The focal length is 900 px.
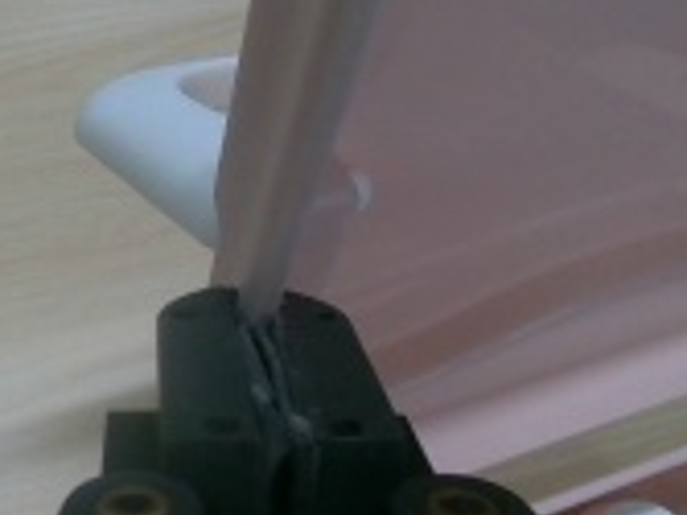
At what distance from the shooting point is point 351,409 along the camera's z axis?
8.5cm

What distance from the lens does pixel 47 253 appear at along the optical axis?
31.8 centimetres

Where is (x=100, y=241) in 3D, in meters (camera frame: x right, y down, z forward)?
(-0.091, -0.006, 0.328)

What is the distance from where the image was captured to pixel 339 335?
0.100 metres

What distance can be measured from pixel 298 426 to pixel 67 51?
0.311 metres

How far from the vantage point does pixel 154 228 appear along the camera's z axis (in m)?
0.337

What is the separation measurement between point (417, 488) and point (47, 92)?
1.009 feet

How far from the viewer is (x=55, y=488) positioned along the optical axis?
28.6cm

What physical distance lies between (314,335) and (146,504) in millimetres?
34

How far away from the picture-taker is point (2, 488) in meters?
0.280

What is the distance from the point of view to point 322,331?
10.3cm

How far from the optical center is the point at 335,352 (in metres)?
0.096

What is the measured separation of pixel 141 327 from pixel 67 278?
0.033 metres

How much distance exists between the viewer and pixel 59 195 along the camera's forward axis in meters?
0.329

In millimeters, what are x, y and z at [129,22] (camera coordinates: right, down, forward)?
(-90, -99, 372)

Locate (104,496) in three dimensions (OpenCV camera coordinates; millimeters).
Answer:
(-19, 20, 70)
